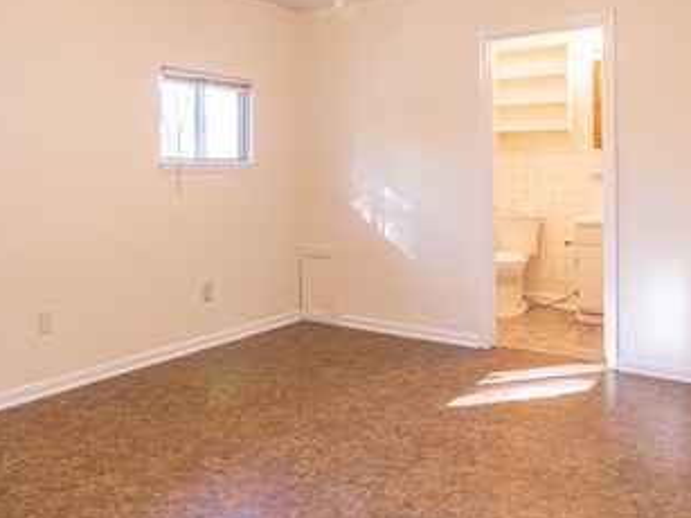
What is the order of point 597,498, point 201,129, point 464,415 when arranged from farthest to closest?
point 201,129, point 464,415, point 597,498

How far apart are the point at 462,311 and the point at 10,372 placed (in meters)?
2.75

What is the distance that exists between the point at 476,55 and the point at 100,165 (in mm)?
2427

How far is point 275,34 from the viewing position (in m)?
4.80

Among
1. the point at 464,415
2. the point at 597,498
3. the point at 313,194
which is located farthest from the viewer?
the point at 313,194

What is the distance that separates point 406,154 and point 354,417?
2.04 metres

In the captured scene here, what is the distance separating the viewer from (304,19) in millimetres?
4975

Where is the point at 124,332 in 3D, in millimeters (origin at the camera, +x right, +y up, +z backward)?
(-1278, -410, -3855)

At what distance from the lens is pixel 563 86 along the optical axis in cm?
571

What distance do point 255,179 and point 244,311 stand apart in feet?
3.04

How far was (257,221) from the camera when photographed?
188 inches

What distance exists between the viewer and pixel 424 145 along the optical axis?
458cm

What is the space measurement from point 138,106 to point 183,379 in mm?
1569

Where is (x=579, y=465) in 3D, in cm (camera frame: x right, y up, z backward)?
(87, -77, -281)

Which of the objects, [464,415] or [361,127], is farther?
[361,127]

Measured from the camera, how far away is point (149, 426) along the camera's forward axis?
10.1ft

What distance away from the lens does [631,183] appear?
394 centimetres

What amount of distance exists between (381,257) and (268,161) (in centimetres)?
106

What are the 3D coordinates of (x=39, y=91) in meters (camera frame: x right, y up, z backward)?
(-1.57, 0.85, -3.25)

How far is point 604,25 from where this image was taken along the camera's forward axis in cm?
390

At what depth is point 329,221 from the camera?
16.6 ft

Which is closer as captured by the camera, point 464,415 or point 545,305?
point 464,415

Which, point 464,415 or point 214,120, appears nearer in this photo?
point 464,415
